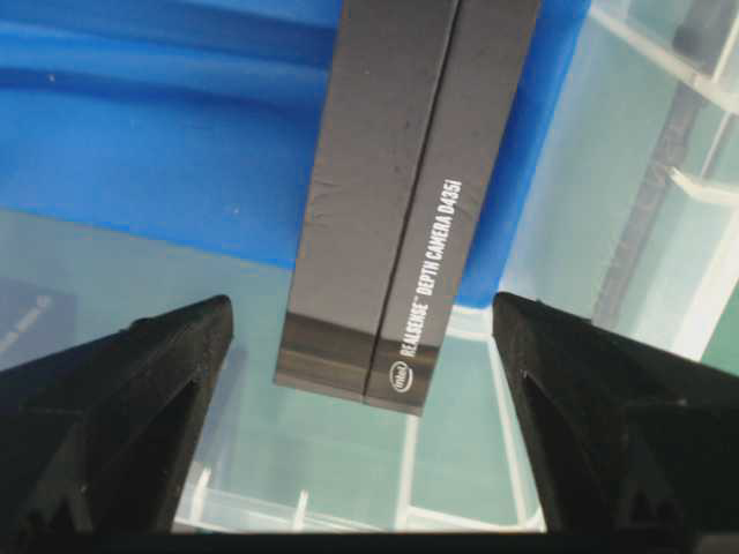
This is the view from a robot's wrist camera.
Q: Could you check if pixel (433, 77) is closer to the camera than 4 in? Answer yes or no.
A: No
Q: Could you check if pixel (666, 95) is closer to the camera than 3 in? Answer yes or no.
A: No
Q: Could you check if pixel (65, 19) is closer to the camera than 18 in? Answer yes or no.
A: Yes
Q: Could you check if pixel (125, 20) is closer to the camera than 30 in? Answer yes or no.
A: Yes
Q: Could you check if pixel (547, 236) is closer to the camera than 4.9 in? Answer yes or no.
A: No
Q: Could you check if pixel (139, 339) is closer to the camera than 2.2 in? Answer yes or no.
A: No
